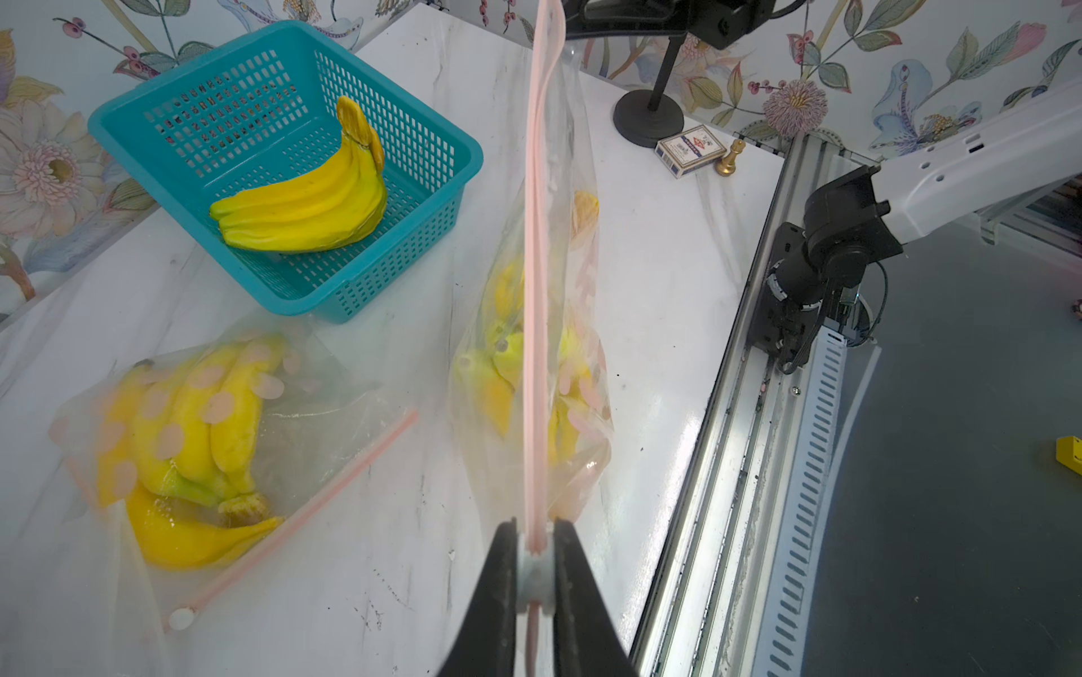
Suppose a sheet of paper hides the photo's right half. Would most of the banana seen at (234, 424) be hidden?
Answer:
no
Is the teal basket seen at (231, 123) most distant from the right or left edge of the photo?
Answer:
right
